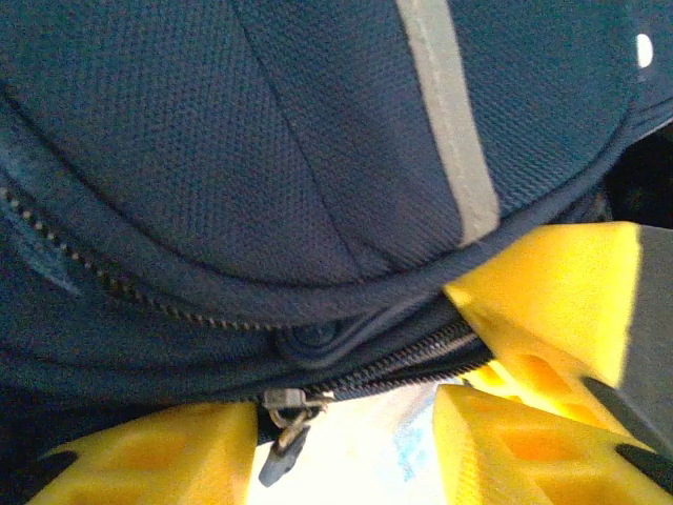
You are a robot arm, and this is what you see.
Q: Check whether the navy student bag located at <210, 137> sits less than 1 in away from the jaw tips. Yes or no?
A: No
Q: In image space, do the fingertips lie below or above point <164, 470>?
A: Above
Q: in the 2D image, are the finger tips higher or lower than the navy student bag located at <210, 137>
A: Lower
